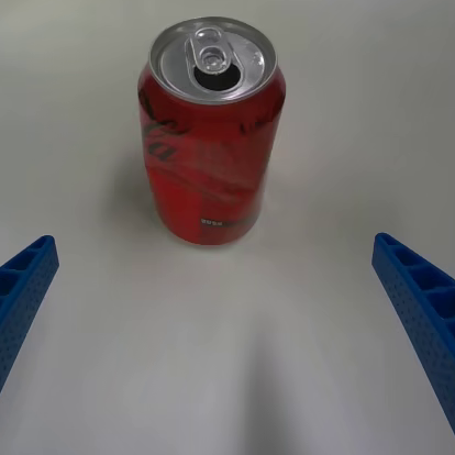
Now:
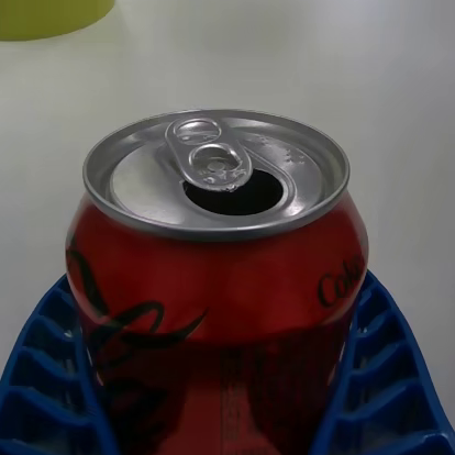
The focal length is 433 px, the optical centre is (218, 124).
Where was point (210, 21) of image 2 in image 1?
out of view
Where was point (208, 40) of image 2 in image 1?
out of view
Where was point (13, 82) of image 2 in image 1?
[36, 1]
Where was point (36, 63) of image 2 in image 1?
out of view
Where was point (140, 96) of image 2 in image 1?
[138, 6]
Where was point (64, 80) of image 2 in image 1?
out of view
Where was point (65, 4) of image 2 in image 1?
out of view
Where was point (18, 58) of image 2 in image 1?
out of view
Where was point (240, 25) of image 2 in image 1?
out of view
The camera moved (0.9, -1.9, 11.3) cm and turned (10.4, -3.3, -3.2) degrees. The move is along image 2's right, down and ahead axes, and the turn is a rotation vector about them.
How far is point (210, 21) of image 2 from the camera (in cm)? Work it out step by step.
Same point in image 1: out of view, so can't triangulate
Depth ≈ 42.8 cm
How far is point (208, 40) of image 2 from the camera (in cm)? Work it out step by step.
Same point in image 1: out of view, so can't triangulate
Depth ≈ 39.7 cm
